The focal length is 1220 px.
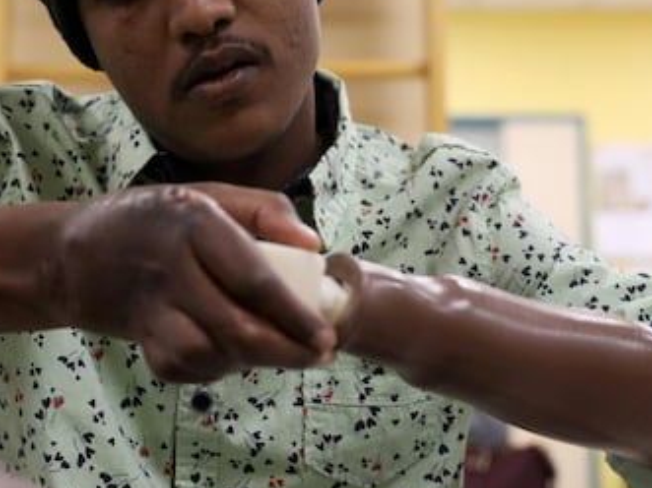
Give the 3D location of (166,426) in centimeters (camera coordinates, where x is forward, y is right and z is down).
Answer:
(106, -14, 16)

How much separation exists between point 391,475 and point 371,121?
1661mm

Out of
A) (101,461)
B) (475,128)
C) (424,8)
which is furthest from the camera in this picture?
(475,128)

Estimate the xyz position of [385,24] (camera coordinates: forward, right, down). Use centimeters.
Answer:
(276, 13, -50)

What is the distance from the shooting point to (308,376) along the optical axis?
1064mm

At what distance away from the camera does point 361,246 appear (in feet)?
3.77

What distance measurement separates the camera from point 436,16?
2578 millimetres

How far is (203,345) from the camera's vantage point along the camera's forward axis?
65 centimetres

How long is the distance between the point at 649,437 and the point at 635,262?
21.0 feet

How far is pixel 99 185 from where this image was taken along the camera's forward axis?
1194 millimetres

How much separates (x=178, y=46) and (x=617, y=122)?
6.36m

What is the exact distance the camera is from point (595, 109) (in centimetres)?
708

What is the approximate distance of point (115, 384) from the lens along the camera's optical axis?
42.7 inches

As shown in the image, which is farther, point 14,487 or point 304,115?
point 304,115

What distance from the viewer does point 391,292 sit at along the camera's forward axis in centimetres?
74

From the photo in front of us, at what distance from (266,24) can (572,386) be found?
41cm

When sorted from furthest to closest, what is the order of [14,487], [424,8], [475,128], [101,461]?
[475,128]
[424,8]
[101,461]
[14,487]

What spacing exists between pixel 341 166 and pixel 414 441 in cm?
27

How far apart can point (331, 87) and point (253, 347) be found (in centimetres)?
61

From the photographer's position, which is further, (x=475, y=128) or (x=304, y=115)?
(x=475, y=128)

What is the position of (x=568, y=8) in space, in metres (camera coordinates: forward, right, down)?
(7.04, 1.36, -1.34)

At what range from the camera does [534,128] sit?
704 centimetres

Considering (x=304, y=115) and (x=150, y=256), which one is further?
(x=304, y=115)
